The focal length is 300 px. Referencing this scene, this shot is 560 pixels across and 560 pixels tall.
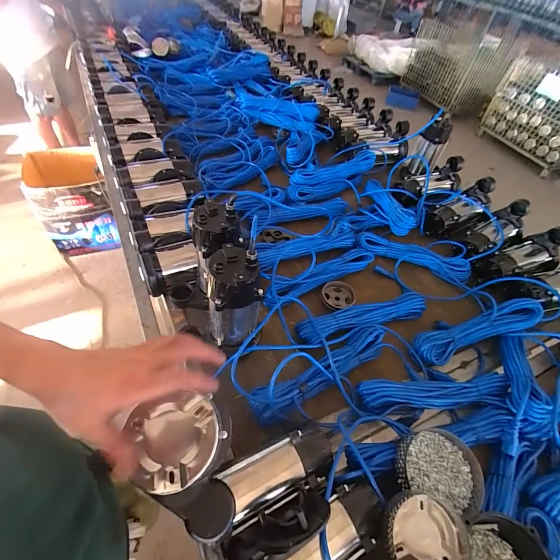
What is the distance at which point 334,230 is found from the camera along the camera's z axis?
36.84 inches

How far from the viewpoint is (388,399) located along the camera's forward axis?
2.014 feet

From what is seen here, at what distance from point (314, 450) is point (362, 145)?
3.833ft

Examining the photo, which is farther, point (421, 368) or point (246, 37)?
point (246, 37)

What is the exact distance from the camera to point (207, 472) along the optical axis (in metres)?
0.344

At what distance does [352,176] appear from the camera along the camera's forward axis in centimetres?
116.2

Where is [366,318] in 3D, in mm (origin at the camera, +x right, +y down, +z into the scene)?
(214, 95, 751)

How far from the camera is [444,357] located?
0.718 meters

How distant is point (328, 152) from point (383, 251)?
25.72 inches

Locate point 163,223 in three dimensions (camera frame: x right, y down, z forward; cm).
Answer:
(-31.4, -15.3, 81.7)

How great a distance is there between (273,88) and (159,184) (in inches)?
39.92

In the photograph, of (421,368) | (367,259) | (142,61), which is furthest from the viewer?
(142,61)

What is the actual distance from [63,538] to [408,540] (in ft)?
1.435

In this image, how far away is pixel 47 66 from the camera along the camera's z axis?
5.889 ft

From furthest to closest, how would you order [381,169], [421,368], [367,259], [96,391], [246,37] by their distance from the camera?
[246,37], [381,169], [367,259], [421,368], [96,391]

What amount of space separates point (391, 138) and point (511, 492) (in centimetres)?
125.7

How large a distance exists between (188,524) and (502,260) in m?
1.003

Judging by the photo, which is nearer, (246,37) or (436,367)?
(436,367)

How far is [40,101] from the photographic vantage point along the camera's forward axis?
1.868 meters

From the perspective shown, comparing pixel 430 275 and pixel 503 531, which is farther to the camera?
pixel 430 275

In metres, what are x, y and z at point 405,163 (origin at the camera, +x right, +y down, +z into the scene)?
(0.541, -0.501, 1.301)

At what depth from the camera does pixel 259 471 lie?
0.479m

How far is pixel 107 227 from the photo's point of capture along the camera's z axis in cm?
178.9
